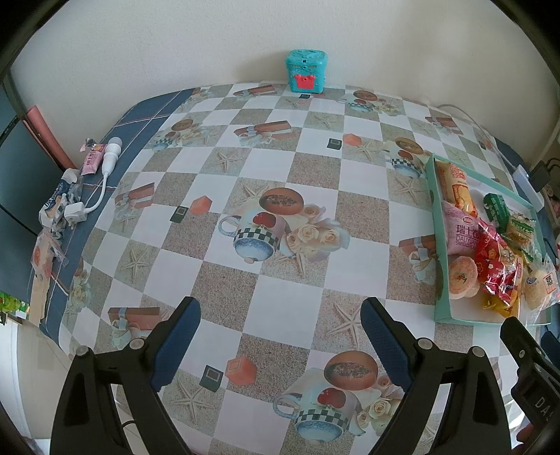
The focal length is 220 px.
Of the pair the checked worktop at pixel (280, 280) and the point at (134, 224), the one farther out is the point at (134, 224).
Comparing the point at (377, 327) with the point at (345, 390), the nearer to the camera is the point at (377, 327).
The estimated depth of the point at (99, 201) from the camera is 0.30 m.
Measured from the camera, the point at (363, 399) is 0.15 m away.
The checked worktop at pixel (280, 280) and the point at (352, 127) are 0.28 m apart.
